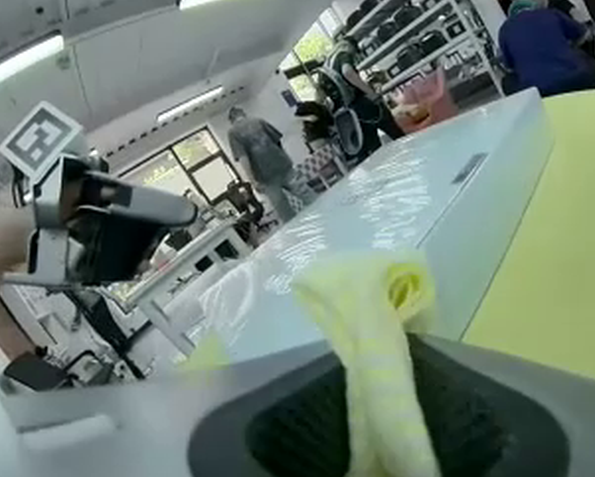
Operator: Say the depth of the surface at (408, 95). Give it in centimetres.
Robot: roughly 300.8 centimetres
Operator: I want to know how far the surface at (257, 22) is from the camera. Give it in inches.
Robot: roughly 143.3 inches
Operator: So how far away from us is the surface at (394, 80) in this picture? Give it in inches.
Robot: roughly 127.9 inches
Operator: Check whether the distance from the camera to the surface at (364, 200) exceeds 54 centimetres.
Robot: no
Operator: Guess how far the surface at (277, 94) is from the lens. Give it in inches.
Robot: roughly 224.4 inches
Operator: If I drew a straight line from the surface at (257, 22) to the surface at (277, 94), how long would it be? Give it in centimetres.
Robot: roughly 207.4 centimetres
